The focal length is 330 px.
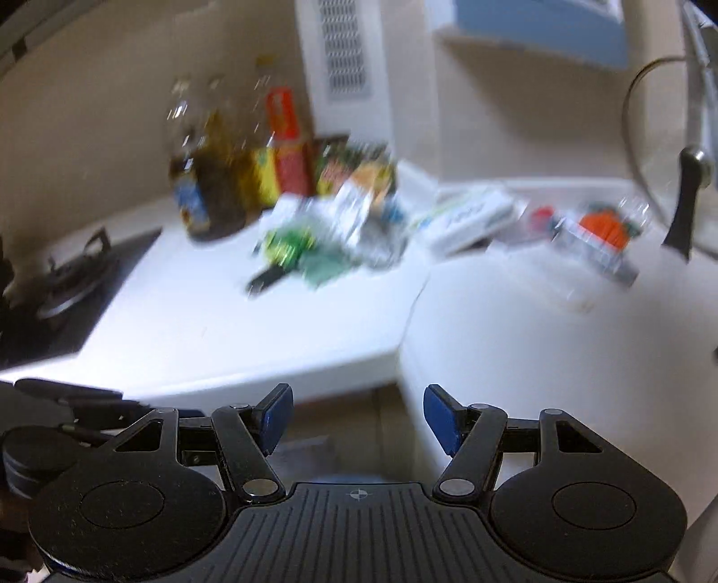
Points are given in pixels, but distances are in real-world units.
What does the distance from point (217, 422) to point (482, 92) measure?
45.2cm

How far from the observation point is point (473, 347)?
0.255 meters

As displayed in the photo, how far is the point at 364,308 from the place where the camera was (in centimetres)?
31.4

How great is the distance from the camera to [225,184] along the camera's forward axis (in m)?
0.480

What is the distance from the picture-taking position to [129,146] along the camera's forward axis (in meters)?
0.583

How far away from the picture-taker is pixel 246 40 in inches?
19.78

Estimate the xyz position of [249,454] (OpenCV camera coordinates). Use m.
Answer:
(-0.023, 0.032, 0.067)

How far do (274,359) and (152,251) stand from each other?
42.7 cm

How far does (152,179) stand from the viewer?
64.4 centimetres

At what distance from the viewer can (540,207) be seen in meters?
0.405

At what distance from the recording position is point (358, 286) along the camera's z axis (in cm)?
34.7

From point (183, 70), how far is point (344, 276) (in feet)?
2.006

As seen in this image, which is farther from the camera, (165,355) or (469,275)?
(469,275)

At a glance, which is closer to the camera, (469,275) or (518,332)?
(518,332)

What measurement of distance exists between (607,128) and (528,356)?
0.467m

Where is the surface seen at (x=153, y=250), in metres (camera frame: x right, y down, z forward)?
(-0.373, -0.107, 0.538)

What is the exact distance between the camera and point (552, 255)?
0.356m

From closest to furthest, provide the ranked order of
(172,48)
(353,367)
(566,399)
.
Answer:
1. (566,399)
2. (353,367)
3. (172,48)

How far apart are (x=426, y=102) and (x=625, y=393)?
0.403 meters

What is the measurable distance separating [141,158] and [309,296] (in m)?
0.616

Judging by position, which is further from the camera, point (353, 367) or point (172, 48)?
point (172, 48)

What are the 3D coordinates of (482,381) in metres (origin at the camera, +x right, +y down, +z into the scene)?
(0.090, 0.052, 0.226)

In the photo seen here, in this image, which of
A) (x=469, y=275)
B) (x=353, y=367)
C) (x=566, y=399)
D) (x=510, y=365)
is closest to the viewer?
(x=566, y=399)
